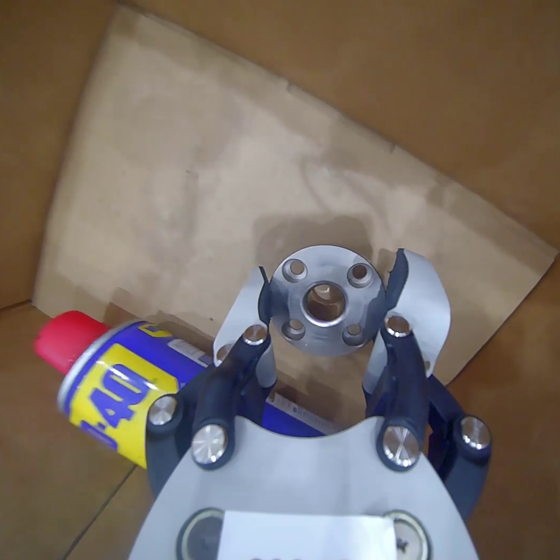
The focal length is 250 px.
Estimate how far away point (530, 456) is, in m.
0.095
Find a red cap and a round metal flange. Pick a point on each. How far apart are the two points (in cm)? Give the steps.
Red cap: pixel (66, 336), depth ≈ 13.3 cm
Round metal flange: pixel (325, 302), depth ≈ 11.9 cm
Gap across the image ≈ 14.4 cm
Depth gap = 13.3 - 11.9 = 1.4 cm
Straight-line distance = √(gap across the image² + depth gap²) = √(14.4² + 1.4²) = 14.5 cm
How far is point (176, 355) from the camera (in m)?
0.137
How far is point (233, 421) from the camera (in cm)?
6.6
